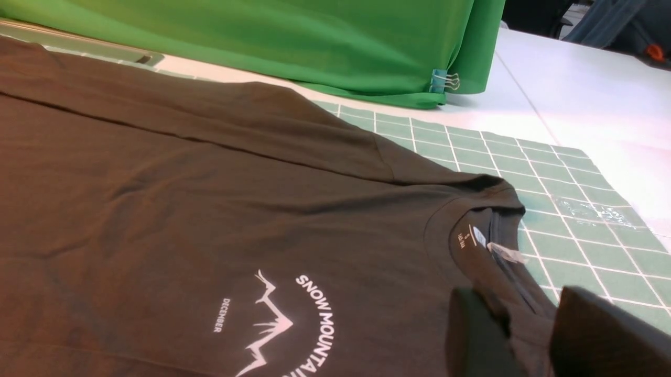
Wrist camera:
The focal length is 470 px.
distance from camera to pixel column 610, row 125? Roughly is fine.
0.65 m
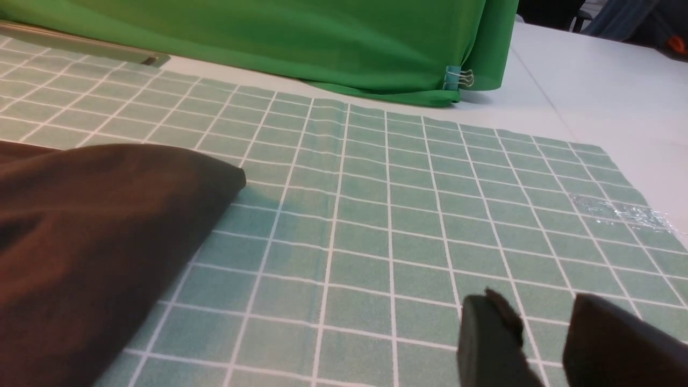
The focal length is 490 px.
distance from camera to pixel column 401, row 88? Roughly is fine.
0.59 m
